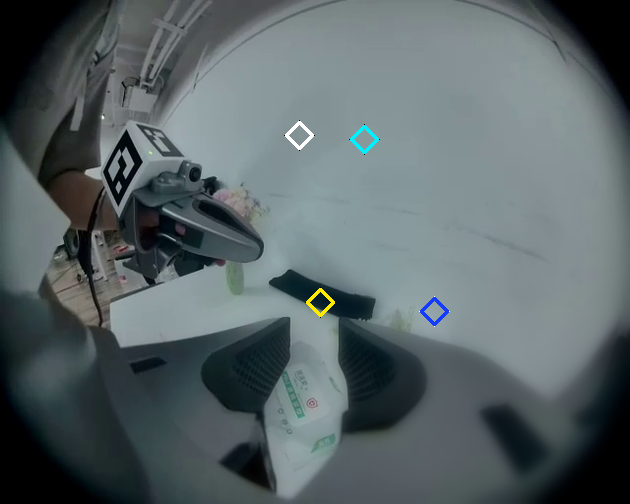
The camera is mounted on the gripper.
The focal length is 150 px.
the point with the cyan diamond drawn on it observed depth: 34.8 cm
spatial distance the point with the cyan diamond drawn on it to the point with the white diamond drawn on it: 21.7 cm
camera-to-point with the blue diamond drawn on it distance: 37.1 cm
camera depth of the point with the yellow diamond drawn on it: 43.3 cm
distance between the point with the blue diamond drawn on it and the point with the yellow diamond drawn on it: 36.2 cm
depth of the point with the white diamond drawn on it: 42.3 cm
